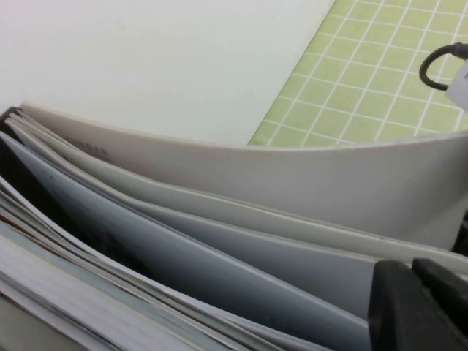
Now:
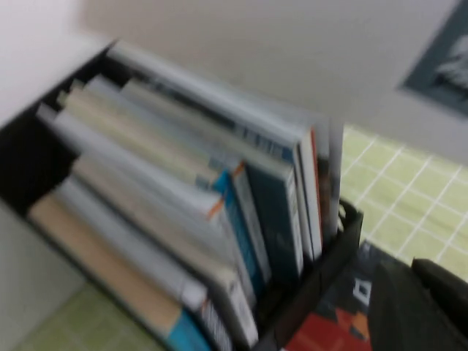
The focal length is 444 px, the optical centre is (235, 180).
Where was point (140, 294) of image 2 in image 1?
out of view
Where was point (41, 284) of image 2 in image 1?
out of view
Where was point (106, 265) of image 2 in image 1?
out of view
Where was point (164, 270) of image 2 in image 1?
out of view
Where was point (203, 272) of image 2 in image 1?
out of view
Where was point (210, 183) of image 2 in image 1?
out of view
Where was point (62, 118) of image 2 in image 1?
out of view
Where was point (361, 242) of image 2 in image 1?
out of view
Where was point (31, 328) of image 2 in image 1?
out of view
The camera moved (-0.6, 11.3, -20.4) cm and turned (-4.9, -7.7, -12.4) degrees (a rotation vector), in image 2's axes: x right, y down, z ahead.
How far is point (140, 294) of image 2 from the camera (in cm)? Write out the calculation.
In image 1: out of view, so can't triangulate
Depth: about 29.5 cm
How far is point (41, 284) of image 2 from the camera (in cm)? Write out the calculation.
In image 1: out of view, so can't triangulate
Depth: about 58.8 cm
